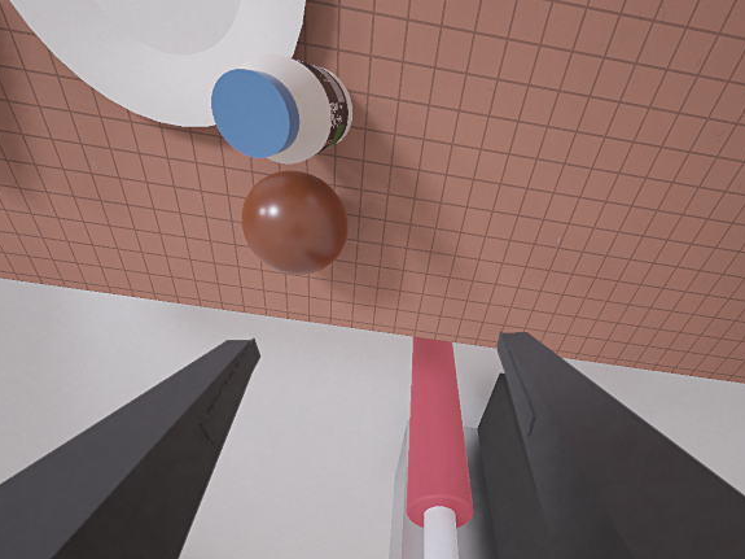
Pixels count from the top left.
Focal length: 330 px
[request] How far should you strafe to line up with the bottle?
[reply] My estimate is 3.9 centimeters left.
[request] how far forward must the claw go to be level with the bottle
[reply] Something like 7.4 centimeters.
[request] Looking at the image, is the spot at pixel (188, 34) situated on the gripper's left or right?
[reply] Pretty sure it's left.
